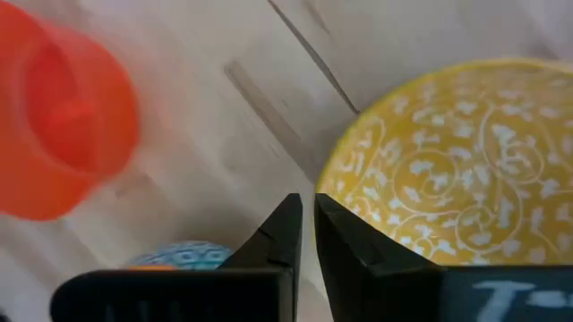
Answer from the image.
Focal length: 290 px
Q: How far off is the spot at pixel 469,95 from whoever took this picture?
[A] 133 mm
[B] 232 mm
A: A
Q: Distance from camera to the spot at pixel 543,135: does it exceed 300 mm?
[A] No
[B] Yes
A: A
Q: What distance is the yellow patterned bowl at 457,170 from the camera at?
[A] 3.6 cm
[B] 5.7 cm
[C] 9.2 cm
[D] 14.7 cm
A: D
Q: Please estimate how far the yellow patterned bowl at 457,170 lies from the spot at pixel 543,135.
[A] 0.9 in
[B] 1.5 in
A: B
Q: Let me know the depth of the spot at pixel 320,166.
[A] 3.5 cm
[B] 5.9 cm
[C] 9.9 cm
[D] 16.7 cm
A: D
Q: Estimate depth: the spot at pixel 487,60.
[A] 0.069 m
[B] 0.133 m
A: B
